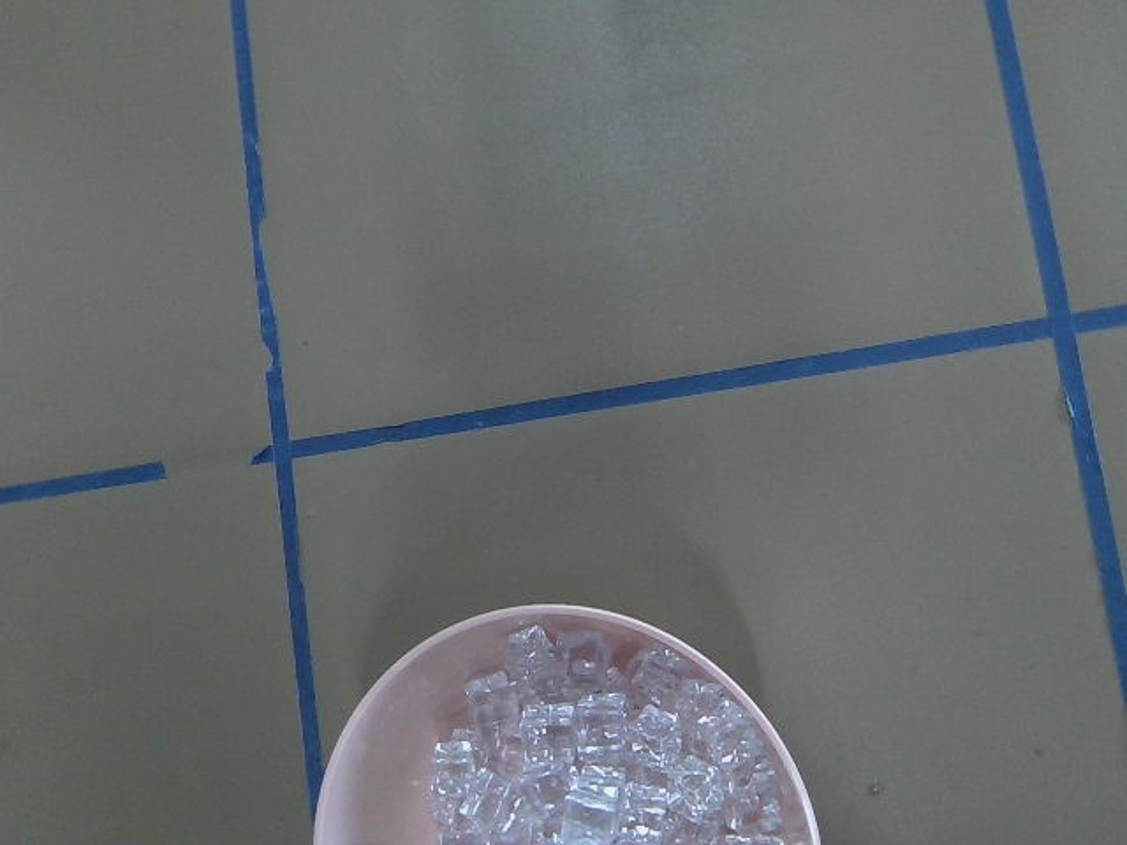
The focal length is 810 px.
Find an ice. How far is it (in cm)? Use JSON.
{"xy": [601, 713], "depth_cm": 37.7}
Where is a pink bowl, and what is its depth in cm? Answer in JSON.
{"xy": [374, 801], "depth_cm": 36.4}
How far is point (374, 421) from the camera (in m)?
0.446
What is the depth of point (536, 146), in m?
0.441
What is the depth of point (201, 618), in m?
0.455
